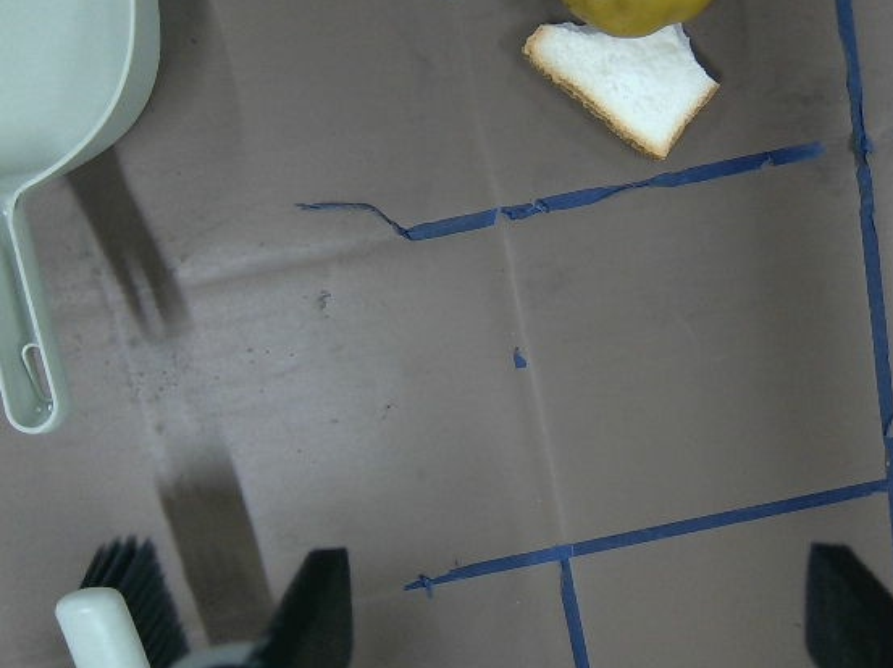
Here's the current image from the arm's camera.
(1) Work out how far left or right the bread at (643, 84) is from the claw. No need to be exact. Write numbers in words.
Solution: six centimetres to the right
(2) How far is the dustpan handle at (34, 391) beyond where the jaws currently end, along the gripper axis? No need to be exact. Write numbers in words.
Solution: twenty-five centimetres
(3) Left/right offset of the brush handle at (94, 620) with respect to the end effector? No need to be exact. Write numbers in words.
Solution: twenty-three centimetres to the left
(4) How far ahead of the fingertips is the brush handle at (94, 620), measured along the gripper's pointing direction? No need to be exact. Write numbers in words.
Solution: twenty centimetres
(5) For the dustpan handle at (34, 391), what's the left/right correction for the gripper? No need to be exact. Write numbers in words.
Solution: twenty-eight centimetres to the left
